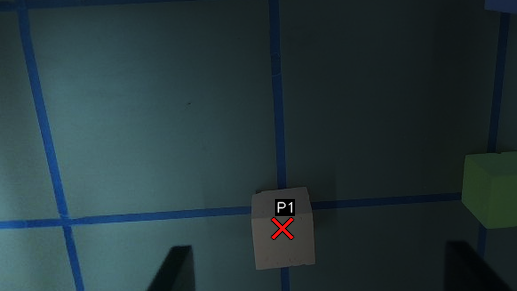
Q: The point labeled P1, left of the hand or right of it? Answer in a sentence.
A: Aligning the TCP with the point labeled P1 requires a shift to the left.
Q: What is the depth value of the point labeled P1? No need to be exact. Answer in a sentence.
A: In this image, the depth of the point labeled P1 is roughly 41 cm.
